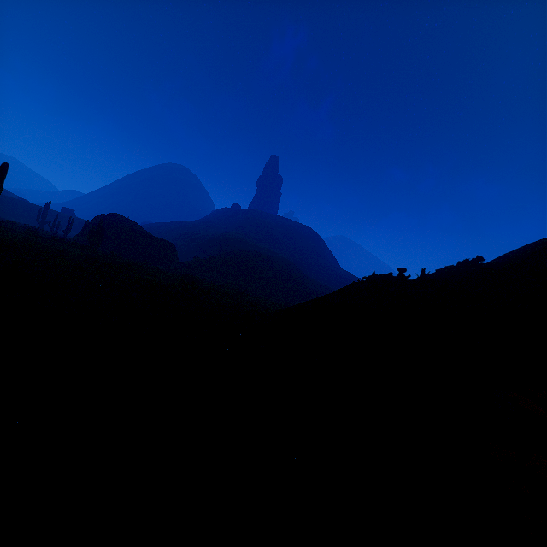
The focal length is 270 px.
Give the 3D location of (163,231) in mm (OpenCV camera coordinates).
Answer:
(-29189, -11244, 72688)

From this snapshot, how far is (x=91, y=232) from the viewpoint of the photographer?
76.3 ft

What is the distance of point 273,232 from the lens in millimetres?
73000

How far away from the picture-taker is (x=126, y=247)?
32.5 m

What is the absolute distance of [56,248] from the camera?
652 inches

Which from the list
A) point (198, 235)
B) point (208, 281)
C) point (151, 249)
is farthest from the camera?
point (198, 235)

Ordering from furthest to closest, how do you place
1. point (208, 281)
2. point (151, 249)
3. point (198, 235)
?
1. point (198, 235)
2. point (151, 249)
3. point (208, 281)

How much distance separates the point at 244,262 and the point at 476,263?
3045 centimetres

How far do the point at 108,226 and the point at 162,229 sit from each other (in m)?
44.0

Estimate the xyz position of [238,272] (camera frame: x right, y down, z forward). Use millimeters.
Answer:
(-4786, -177, 37812)

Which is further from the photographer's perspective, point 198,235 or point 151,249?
point 198,235

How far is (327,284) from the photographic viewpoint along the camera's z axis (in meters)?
63.2

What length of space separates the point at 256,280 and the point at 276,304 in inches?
563

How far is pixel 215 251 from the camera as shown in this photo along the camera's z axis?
151 ft

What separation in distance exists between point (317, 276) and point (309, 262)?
5.03m

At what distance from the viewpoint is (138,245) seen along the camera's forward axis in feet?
108

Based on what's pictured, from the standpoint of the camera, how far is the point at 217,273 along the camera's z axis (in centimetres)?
3503

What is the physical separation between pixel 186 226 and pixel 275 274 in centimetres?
4395

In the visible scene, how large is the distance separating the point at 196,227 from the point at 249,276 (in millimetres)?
40652

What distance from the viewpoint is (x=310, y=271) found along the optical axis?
64312 millimetres

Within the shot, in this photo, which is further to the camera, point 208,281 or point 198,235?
point 198,235

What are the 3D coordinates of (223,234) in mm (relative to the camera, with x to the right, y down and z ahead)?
(-10992, -8549, 60125)
